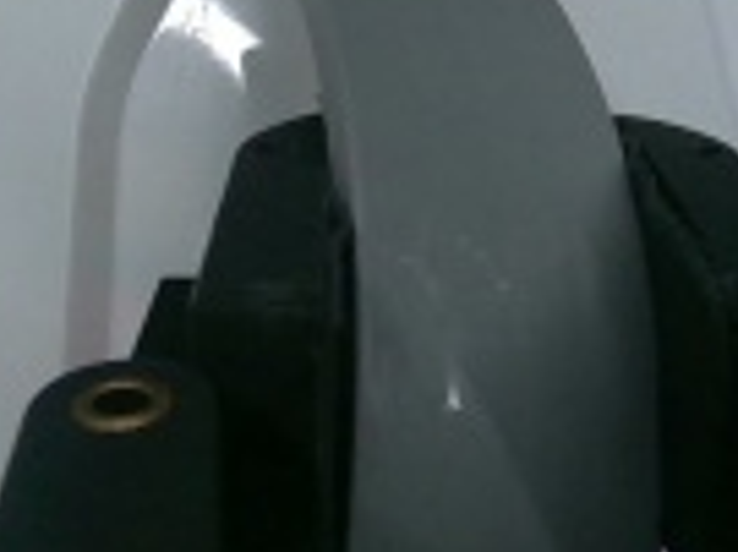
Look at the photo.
How much distance lies between pixel [396, 467] and pixel [237, 341], point to point in mm?
14 millimeters
Estimate the distance between the camera and pixel [396, 467]. Use mm.
81 millimeters
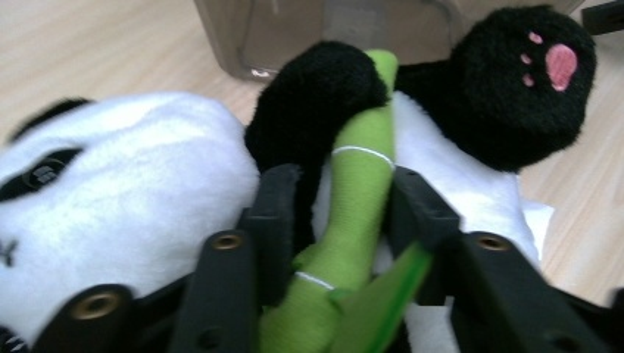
How much distance lies between pixel [127, 161] and the green bamboo stalk at [364, 183], point to point in mm?
76 millimeters
Estimate the distance between the camera and the green bamboo stalk at [364, 183]. Use mm.
90 millimeters
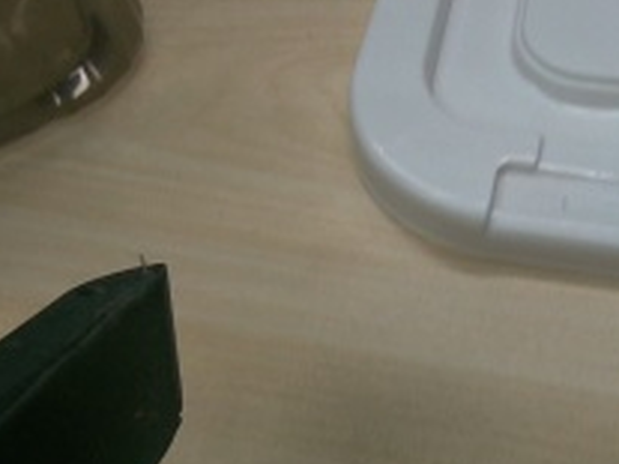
How much distance lies between pixel [309, 240] and pixel [264, 438], point to point in mm?
42 millimeters
Estimate the distance between the camera and pixel [309, 240]. Use mm.
142 millimeters
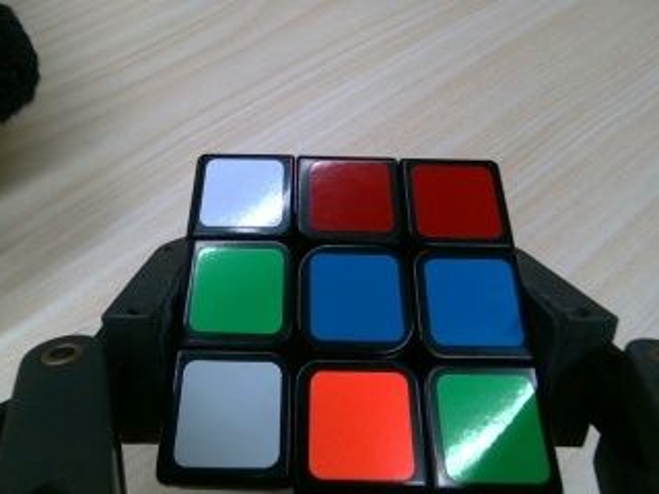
How much distance lies between pixel [291, 196] and the cube at [355, 313], point to point in mm?
22 millimeters
Estimate the distance between the camera and the cube at [355, 313]. Use mm.
66 millimeters
